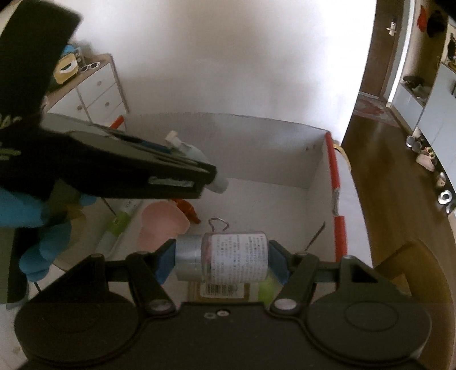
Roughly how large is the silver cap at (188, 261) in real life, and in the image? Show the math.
Physical size ~ 2.9 cm
Endpoints: (188, 234), (188, 281)
Size in the image = 281 - 234 = 47 px
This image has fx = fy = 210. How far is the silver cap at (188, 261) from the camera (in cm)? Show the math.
Depth = focal length * physical size / size in the image = 210 * 2.9 / 47 = 13.0 cm
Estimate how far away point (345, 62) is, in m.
0.71
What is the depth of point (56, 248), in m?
0.10
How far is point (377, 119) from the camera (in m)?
1.72
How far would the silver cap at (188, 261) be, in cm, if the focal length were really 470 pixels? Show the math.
Depth = focal length * physical size / size in the image = 470 * 2.9 / 47 = 29.0 cm
